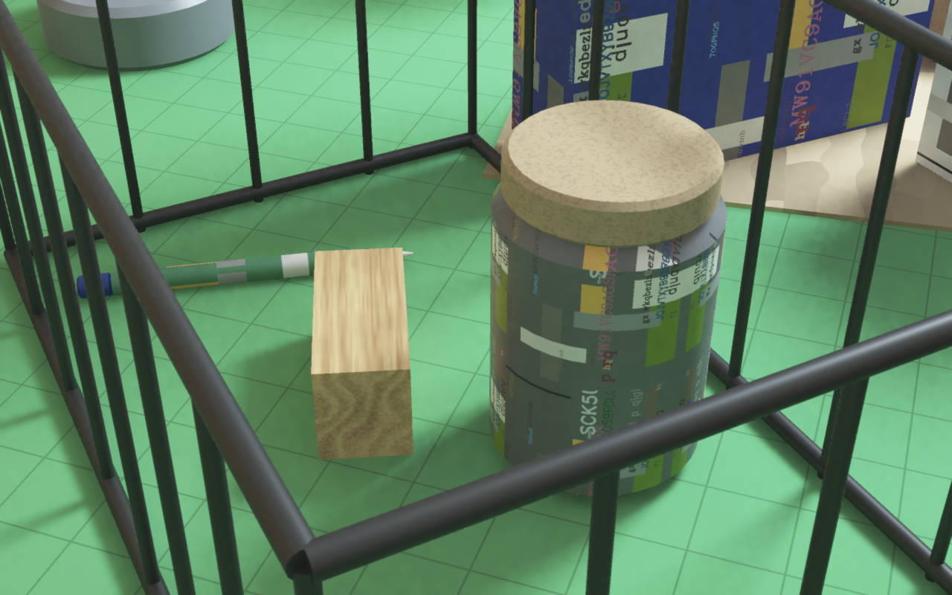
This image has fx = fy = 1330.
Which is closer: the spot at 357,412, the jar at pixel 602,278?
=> The jar at pixel 602,278
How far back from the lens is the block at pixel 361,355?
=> 0.433 m
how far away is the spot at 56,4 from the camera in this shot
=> 0.676 m
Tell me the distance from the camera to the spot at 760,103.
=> 0.595 m
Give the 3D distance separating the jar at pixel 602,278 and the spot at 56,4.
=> 0.416 m
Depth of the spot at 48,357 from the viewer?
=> 0.482 m
